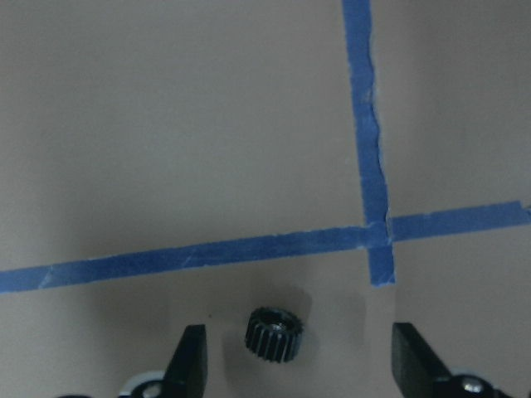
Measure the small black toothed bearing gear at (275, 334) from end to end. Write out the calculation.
Physical span ≈ 2.2 cm
Edge pixels: (248, 329), (300, 340)
Span in the image = √((300 − 248)² + (340 − 329)²) = 53 px
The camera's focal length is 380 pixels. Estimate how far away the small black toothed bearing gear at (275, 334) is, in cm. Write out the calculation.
Depth = focal length × physical span / span in the image = 380 × 2.2 / 53 = 15.8 cm
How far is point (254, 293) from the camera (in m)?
0.161
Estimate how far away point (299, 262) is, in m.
0.157
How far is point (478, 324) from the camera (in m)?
0.158
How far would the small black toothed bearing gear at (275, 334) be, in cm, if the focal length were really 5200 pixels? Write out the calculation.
Depth = focal length × physical span / span in the image = 5200 × 2.2 / 53 = 215.8 cm
